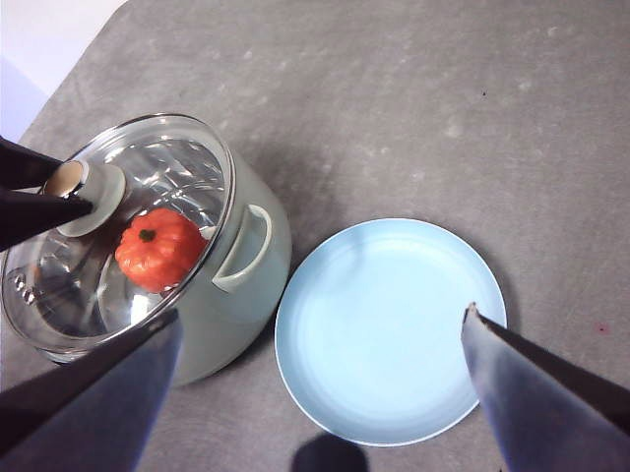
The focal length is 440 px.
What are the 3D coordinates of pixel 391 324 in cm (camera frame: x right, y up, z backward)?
(6.1, -8.0, -39.8)

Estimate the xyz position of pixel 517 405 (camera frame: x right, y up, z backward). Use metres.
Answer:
(0.044, -0.039, -0.102)

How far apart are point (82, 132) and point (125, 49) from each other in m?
0.20

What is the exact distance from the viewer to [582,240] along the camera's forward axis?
37.5 cm

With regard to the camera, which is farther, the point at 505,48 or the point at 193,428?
the point at 505,48

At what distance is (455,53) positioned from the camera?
1.730 ft

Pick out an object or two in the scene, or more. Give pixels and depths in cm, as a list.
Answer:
- blue plate [390,328]: 39.5 cm

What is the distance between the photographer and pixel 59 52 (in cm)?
119.6

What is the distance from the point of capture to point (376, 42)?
58.6 cm

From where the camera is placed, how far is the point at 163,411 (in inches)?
17.35

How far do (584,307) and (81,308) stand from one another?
433mm

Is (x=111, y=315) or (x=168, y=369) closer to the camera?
(x=168, y=369)

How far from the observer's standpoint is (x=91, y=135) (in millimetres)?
727

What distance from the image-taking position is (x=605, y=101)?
1.398 ft

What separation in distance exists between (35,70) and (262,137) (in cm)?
112.5

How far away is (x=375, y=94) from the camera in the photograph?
1.777 feet

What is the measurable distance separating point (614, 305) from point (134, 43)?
85.8cm

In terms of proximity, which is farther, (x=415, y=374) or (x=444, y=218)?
(x=444, y=218)
